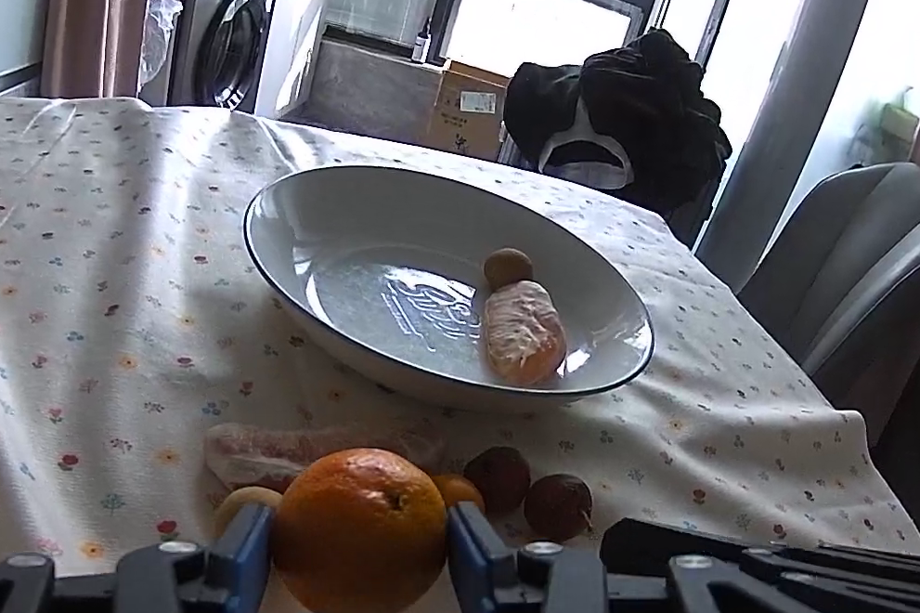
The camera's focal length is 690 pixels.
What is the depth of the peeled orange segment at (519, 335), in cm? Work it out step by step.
True size: about 3.8 cm
Edges: (485, 347), (560, 322)
Size in pixels = sqrt((560 - 485)^2 + (347 - 322)^2) = 79 px
Distance from the camera = focal length * true size / size in pixels = 690 * 3.8 / 79 = 33.2 cm
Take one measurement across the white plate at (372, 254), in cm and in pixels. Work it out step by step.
True size: about 19.5 cm
Edges: (244, 218), (644, 365)
Size in pixels = sqrt((644 - 244)^2 + (365 - 218)^2) = 426 px
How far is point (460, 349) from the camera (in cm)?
32.6
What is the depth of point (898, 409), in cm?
107.4
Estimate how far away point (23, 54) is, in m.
1.010
